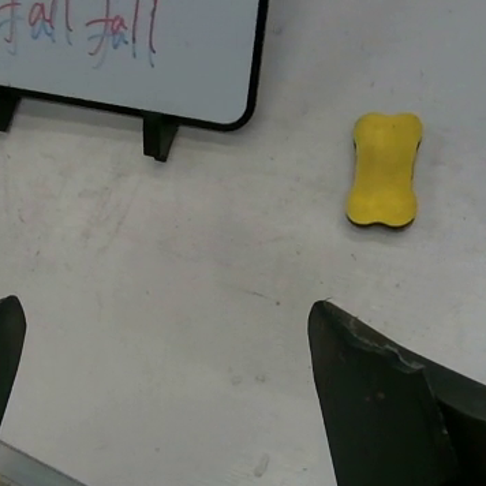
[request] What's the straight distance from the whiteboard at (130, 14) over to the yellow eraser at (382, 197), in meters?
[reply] about 0.199 m
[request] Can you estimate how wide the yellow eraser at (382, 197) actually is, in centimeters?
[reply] about 3.3 cm
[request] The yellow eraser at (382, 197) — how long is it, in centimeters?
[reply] about 6.8 cm
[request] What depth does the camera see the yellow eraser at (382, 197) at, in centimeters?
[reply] about 31.8 cm
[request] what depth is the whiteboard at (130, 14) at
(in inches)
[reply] about 13.7 in
